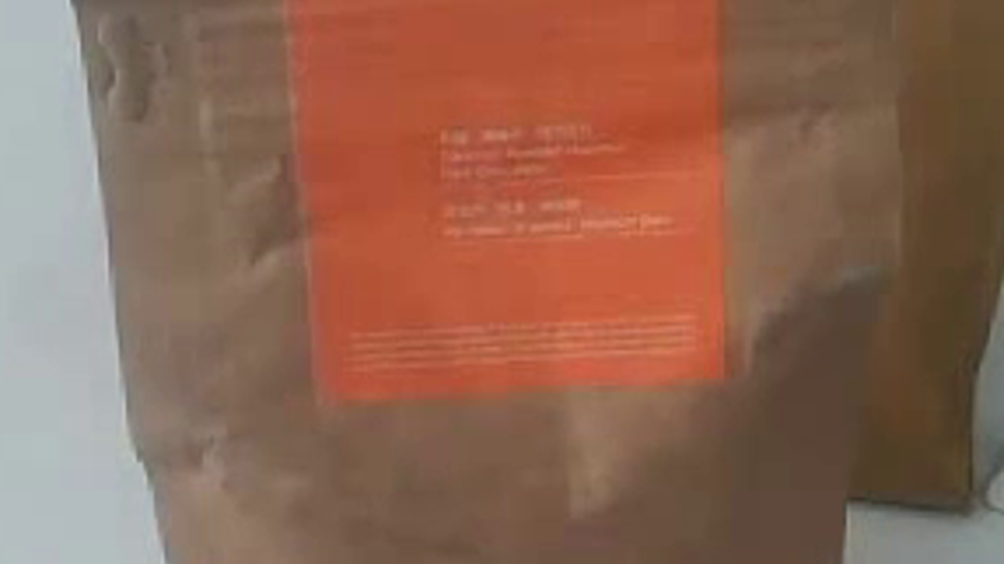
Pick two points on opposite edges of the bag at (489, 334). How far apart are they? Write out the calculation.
True size ~ 12.4 cm
Edges: (127, 379), (887, 286)
Size in the image = sqrt((887 - 127)**2 + (379 - 286)**2) = 766 px
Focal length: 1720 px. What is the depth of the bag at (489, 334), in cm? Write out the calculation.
Depth = focal length * true size / size in the image = 1720 * 12.4 / 766 = 27.8 cm
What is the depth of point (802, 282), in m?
0.28
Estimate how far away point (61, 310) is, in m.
0.48
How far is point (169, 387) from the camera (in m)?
0.27
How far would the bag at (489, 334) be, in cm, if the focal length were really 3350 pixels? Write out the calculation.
Depth = focal length * true size / size in the image = 3350 * 12.4 / 766 = 54.2 cm
